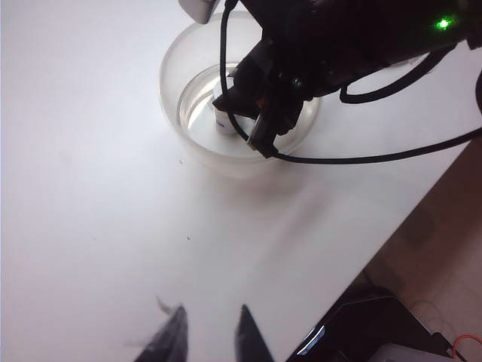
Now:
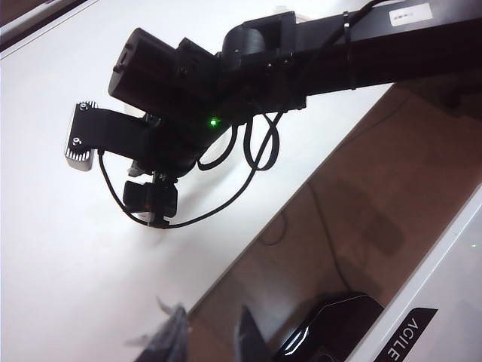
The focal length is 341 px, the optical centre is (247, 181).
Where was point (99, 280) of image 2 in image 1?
out of view
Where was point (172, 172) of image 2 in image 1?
moved
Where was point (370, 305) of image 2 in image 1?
[393, 307]
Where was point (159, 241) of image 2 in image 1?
hidden
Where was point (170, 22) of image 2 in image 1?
out of view
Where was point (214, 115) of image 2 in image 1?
moved
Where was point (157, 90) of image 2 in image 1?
moved
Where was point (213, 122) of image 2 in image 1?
moved
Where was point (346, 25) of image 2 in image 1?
moved
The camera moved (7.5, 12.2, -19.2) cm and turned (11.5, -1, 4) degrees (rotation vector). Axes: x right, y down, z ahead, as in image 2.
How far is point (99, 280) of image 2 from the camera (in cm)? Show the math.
In image 1: out of view, so can't triangulate
Depth by eye ≈ 46.5 cm
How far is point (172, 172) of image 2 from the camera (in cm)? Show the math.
In image 1: it moved, so can't triangulate
Depth by eye ≈ 38.2 cm
